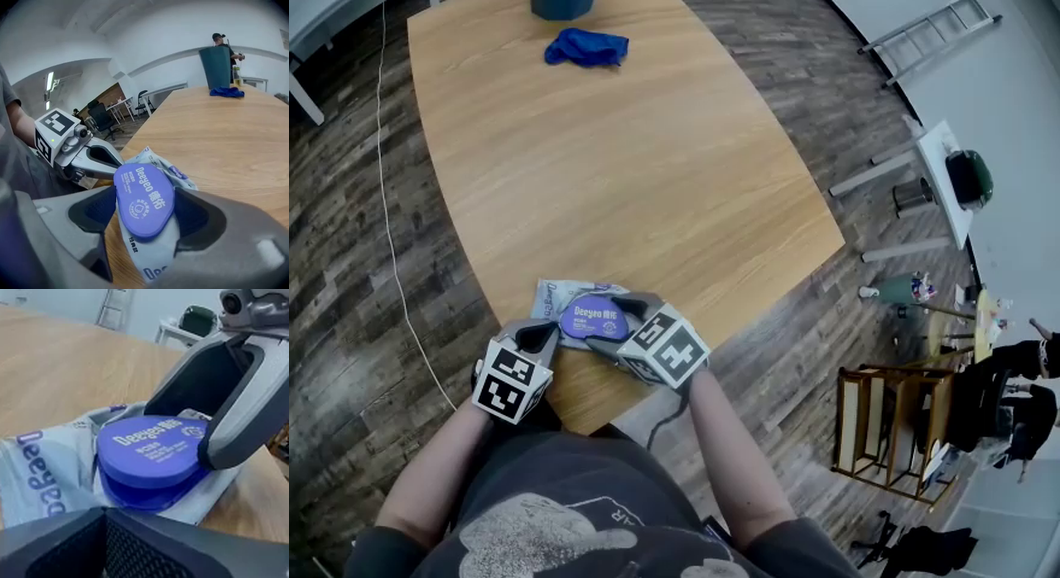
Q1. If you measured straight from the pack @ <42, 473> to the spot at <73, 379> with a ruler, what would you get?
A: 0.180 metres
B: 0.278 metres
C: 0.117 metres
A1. A

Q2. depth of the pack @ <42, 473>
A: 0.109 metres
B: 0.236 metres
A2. A

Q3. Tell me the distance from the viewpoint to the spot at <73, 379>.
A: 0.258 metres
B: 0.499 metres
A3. A

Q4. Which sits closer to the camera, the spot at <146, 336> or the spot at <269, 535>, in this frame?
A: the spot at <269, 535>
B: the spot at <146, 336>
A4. A

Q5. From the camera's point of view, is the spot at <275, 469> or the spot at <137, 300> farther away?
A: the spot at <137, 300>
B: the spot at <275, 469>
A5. A

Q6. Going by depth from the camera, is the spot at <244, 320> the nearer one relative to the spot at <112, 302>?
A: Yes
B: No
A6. A

